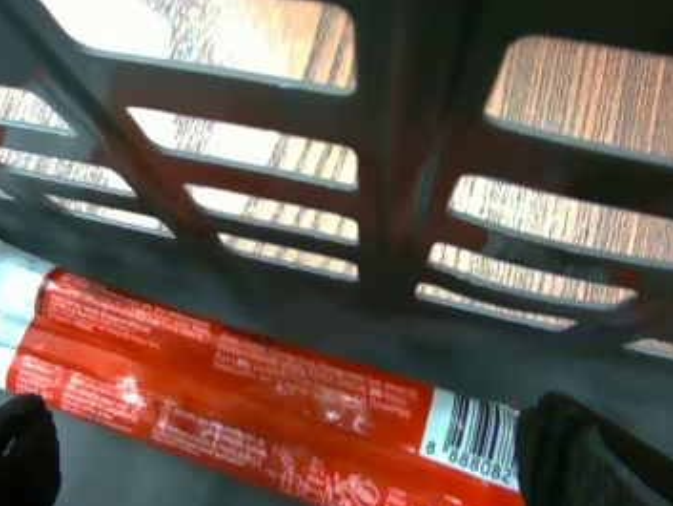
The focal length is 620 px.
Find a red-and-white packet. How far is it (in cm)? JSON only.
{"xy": [372, 445], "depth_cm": 11.5}
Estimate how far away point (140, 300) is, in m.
0.128
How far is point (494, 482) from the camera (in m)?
0.110
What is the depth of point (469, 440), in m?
0.112
